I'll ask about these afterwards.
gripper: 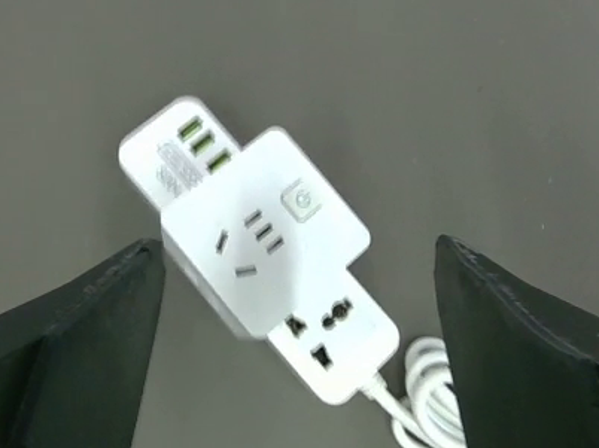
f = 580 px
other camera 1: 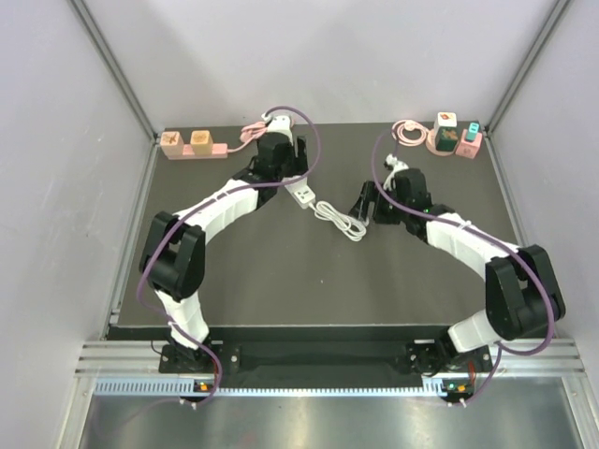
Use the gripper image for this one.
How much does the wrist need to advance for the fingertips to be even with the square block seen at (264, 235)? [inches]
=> 2.9
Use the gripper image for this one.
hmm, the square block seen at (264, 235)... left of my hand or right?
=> left
